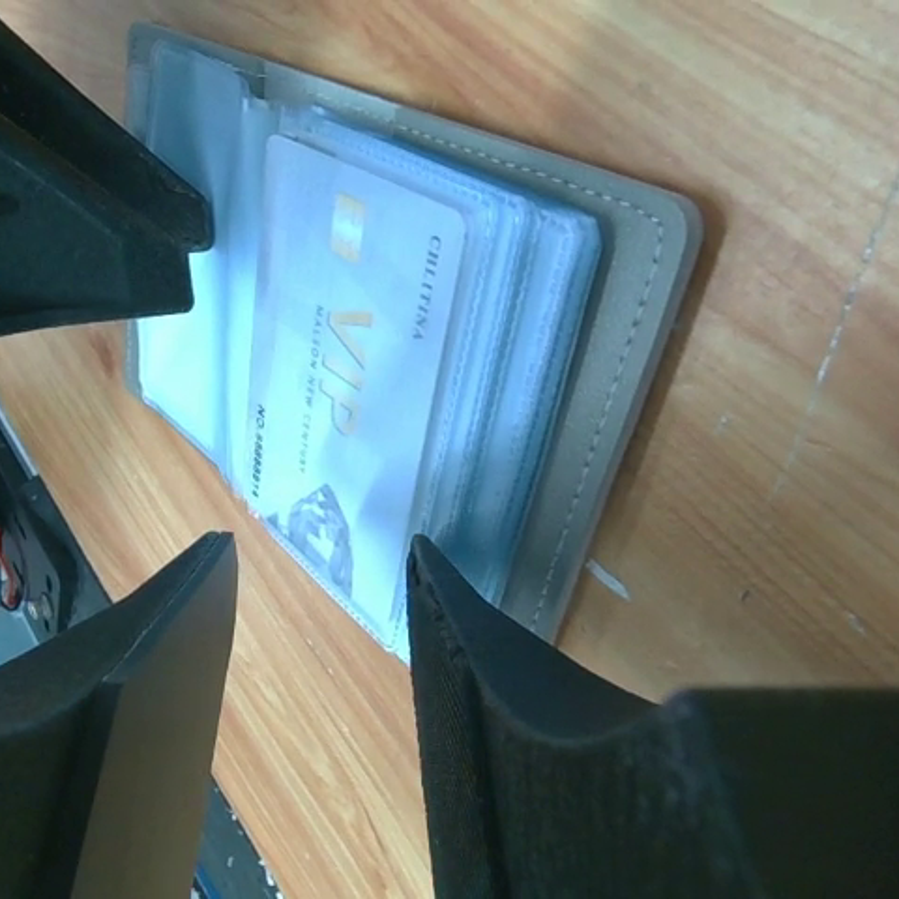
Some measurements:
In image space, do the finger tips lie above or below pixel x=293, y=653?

above

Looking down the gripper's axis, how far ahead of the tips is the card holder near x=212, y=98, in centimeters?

about 9.2 cm

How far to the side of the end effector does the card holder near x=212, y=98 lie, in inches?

left: 0.9 in

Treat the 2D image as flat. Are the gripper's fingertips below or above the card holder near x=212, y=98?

below

